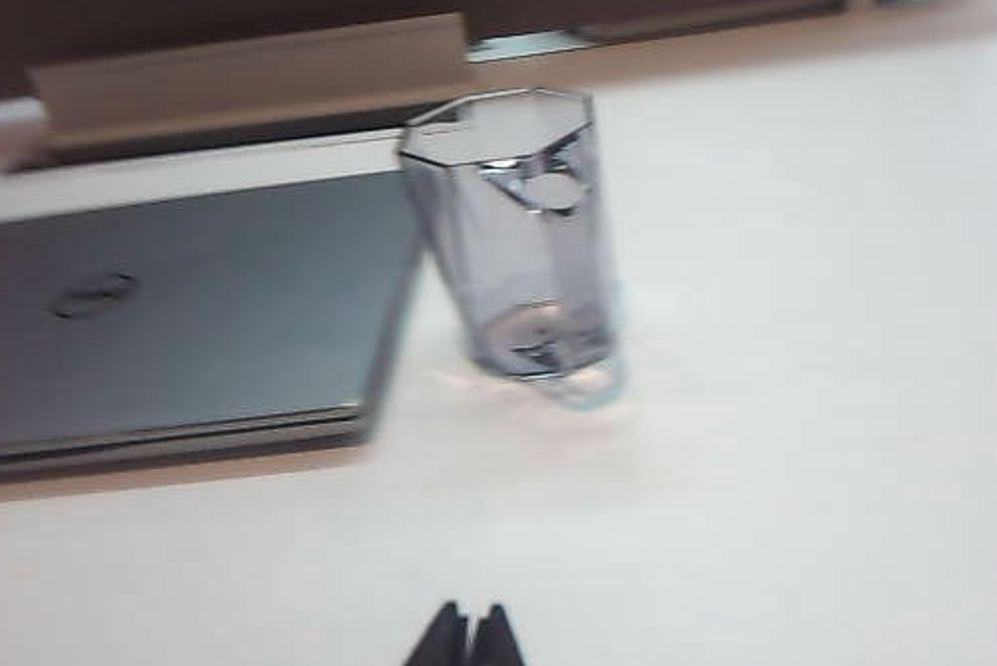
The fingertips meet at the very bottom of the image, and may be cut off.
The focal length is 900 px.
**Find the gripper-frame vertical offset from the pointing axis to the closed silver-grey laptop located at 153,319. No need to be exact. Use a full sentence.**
For the arm to point straight at the closed silver-grey laptop located at 153,319, its up/down shift in the gripper's frame is 16 centimeters down.

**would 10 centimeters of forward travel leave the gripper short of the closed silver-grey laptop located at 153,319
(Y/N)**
Y

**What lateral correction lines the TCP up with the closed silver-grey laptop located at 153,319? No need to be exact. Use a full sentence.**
Measured sideways from the fingers, the position of the closed silver-grey laptop located at 153,319 is 19 centimeters left.

